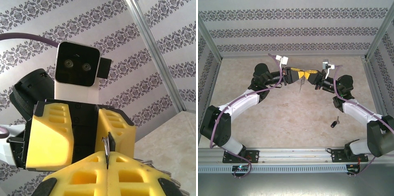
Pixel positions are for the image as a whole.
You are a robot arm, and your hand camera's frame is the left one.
**Tell me the distance from the viewpoint to pixel (114, 138). A rough figure will do.**
Around 10 cm.

**What's the distance from my viewpoint to pixel (131, 38)? A rough figure will do.**
Around 78 cm.

**What depth does the camera see pixel (135, 11) at? A rough figure will do.**
Around 75 cm.

**Are the camera and pixel (187, 97) separated by more than 40 cm?**
Yes.

**Could you estimate how much farther pixel (187, 27) is from the camera than pixel (51, 181)? A rough figure will do.**
Around 50 cm.

**How far is pixel (187, 97) located from pixel (114, 138)? A rough figure will do.**
Around 79 cm.

**camera to pixel (120, 157) distance pls
A rough figure will do.**
Around 8 cm.

**Judging from the image, how far is pixel (51, 181) from pixel (187, 27)? A rough figure will do.**
Around 67 cm.

